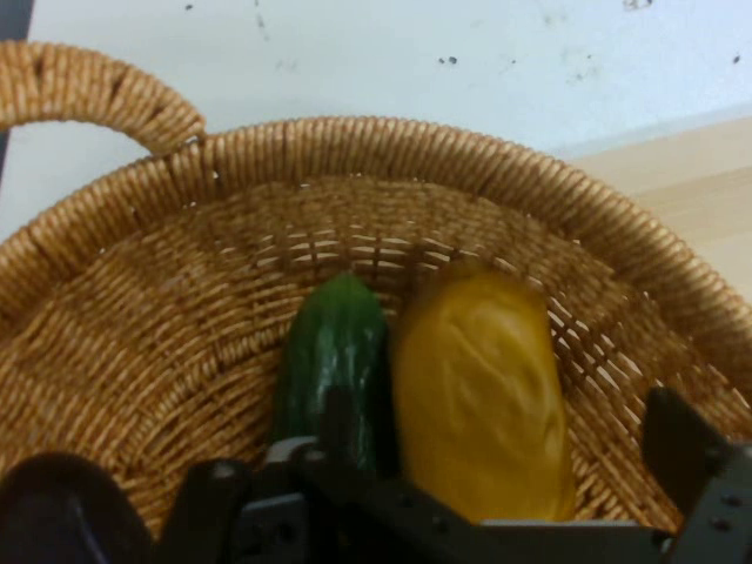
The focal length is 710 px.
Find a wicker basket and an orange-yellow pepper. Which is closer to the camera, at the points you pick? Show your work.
Wicker basket: pixel (153, 290), depth ≈ 23.7 cm
Orange-yellow pepper: pixel (478, 404), depth ≈ 19.1 cm
Depths: 19.1 < 23.7
Closer: orange-yellow pepper
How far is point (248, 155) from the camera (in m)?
0.204
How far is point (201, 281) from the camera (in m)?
0.243
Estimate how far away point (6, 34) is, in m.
0.318
